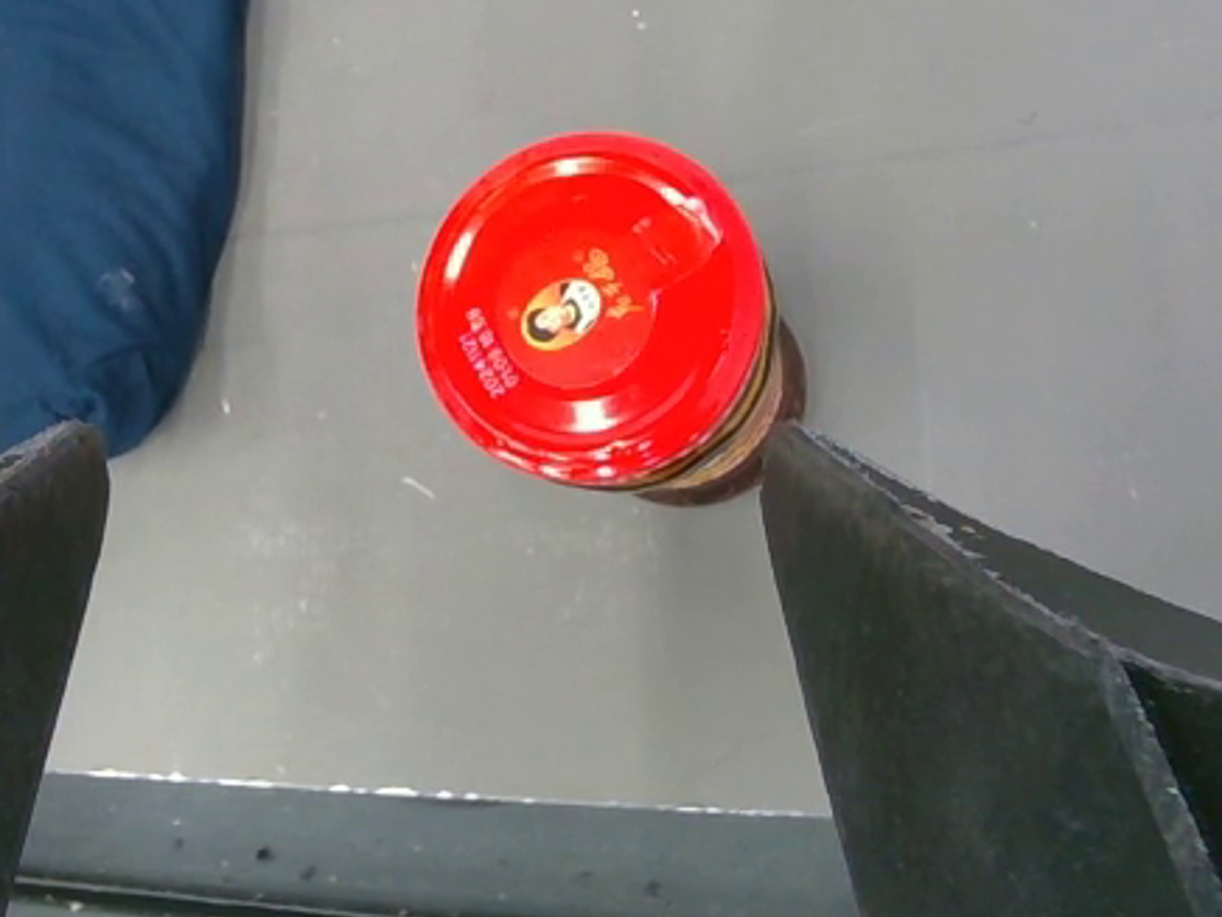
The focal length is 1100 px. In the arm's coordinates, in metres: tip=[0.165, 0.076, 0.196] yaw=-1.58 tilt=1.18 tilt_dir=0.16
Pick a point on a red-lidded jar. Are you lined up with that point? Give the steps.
Red-lidded jar: pixel (606, 343)
Spot straight below the gripper: (548, 488)
Offset right in the image ≈ 0.013 m
Offset up in the image ≈ 0.024 m
Image right, in the arm's axes = (cos(yaw), sin(yaw)) = (cos(-1.58), sin(-1.58)) = (-0.009, -1.000)
Image up, in the arm's axes = (-sin(yaw), cos(yaw)) = (1.000, -0.009)
Move = offset right × image right + offset up × image up = 0.013 × (-0.009, -1.000) + 0.024 × (1.000, -0.009) = (0.024, -0.013) m
New position = tip + move = (0.165, 0.076) + (0.024, -0.013) = (0.189, 0.063) m
Length of the move = √(0.024² + (-0.013)²) = 0.027 m
Lined up (within 0.02 m)? 0.027 ≥ 0.02, so no
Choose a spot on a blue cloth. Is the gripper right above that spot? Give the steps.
Blue cloth: pixel (40, 49)
Spot straight below the gripper: (548, 488)
Offset right in the image ≈ -0.218 m
Offset up in the image ≈ 0.176 m
Image right, in the arm's axes = (cos(yaw), sin(yaw)) = (cos(-1.58), sin(-1.58)) = (-0.009, -1.000)
Image up, in the arm's axes = (-sin(yaw), cos(yaw)) = (1.000, -0.009)
Move = offset right × image right + offset up × image up = -0.218 × (-0.009, -1.000) + 0.176 × (1.000, -0.009) = (0.178, 0.216) m
New position = tip + move = (0.165, 0.076) + (0.178, 0.216) = (0.343, 0.292) m
Length of the move = √(0.178² + 0.216²) = 0.280 m
Lined up (within 0.02 m)? 0.280 ≥ 0.02, so no
